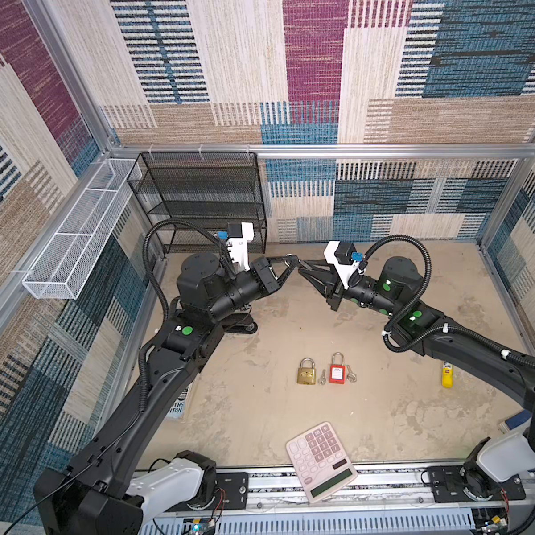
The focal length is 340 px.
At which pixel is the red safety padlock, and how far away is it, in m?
(337, 369), 0.907 m
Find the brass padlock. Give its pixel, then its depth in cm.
(306, 375), 90.2 cm
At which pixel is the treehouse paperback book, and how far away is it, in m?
(177, 412), 0.827 m
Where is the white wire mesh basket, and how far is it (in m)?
(98, 209), 0.854 m
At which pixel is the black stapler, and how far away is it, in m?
(251, 327), 1.001 m
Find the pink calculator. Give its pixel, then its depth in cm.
(323, 467), 75.7 cm
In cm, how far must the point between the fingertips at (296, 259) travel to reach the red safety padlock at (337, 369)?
38.8
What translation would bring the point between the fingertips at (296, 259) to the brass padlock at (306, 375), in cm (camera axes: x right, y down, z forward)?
1.6, 29.7, 24.2
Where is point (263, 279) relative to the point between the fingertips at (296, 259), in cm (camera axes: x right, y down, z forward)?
-5.2, 4.0, -8.3
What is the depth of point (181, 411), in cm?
82.6
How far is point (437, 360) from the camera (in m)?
0.949
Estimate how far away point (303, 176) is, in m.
1.071
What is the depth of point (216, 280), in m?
0.513
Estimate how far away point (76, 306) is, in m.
0.816
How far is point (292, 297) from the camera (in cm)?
108.7
